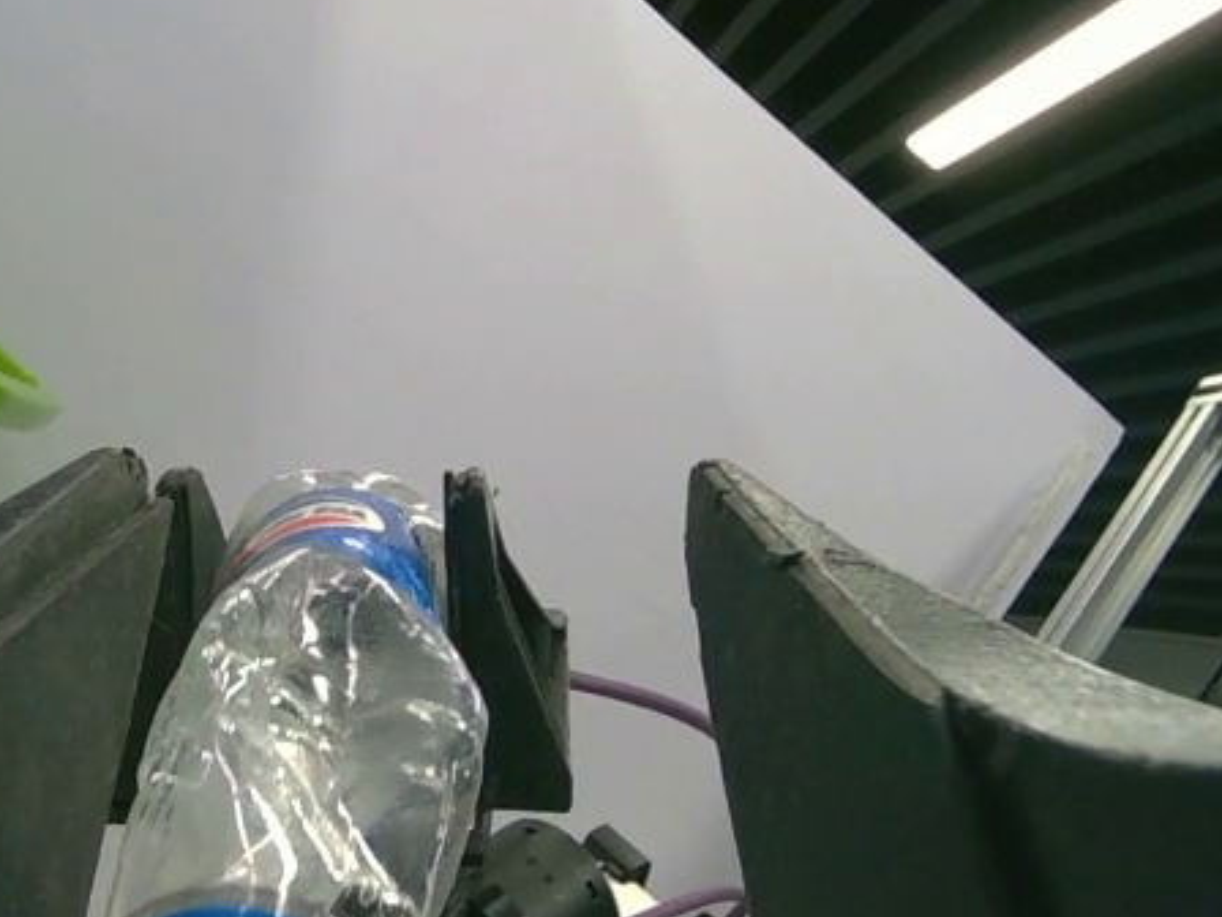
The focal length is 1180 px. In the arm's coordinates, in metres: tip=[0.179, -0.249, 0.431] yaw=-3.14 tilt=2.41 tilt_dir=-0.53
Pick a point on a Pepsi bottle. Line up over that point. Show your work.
Pepsi bottle: pixel (301, 765)
Going straight down, the gripper lands at: (169, 773)
Offset right in the picture ≈ 0.010 m
Offset up in the picture ≈ 0.009 m
Picture right, in the arm's axes = (cos(yaw), sin(yaw)) = (cos(-3.14), sin(-3.14)) = (-1.000, -0.002)
Picture up, in the arm's axes = (-sin(yaw), cos(yaw)) = (0.002, -1.000)
Move = offset right · picture right + offset up · picture up = 0.010 · (-1.000, -0.002) + 0.009 · (0.002, -1.000) = (-0.010, -0.009) m
New position = tip + move = (0.179, -0.249) + (-0.010, -0.009) = (0.169, -0.258) m
Length of the move = √((-0.010)² + (-0.009)²) = 0.013 m
Lined up before moving (within 0.02 m)? 0.013 < 0.02, so yes
